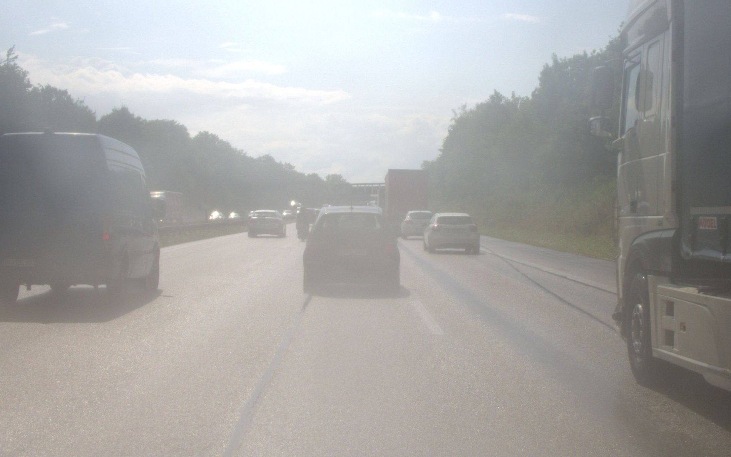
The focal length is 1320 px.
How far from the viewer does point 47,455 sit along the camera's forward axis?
8075 mm

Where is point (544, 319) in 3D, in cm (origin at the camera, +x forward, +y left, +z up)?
(1801, -244, -124)

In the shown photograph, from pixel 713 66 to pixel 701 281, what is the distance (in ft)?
5.38

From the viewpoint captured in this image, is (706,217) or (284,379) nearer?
(706,217)

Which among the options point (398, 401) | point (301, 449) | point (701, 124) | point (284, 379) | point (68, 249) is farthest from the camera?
point (68, 249)

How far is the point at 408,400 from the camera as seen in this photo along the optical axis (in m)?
10.4

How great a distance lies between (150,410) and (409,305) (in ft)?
35.2

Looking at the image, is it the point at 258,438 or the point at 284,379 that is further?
the point at 284,379

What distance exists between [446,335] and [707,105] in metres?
6.37

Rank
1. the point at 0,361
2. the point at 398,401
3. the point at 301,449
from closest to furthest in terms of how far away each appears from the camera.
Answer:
the point at 301,449, the point at 398,401, the point at 0,361

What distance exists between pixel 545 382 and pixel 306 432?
10.5ft

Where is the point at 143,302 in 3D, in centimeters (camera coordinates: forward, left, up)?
(2039, 344, -114)

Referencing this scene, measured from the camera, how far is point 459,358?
13288 mm

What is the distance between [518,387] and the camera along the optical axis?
11.1 meters

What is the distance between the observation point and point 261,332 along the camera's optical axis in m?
15.7

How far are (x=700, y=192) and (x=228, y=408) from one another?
3826 mm

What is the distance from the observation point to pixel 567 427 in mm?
9049

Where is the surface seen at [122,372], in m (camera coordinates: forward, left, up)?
(12.03, 2.21, -1.30)

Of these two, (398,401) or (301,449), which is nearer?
(301,449)

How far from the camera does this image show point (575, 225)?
70.3 meters

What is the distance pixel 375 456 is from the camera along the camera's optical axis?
8.00 m

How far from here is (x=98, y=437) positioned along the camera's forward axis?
28.4 ft

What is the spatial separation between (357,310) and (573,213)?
5797cm
